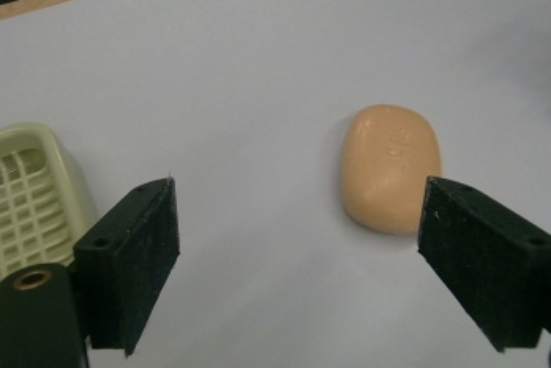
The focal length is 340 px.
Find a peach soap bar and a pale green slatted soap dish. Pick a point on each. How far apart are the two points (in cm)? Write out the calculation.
Peach soap bar: pixel (390, 158), depth ≈ 19.0 cm
Pale green slatted soap dish: pixel (11, 209), depth ≈ 17.6 cm
Gap in the image plane ≈ 20.3 cm
Depth gap = 19.0 - 17.6 = 1.4 cm
Straight-line distance = sqrt(gap in the image plane^2 + depth gap^2) = sqrt(20.3^2 + 1.4^2) = 20.3 cm
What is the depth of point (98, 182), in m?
0.207
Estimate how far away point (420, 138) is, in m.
0.200
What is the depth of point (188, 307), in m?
0.166
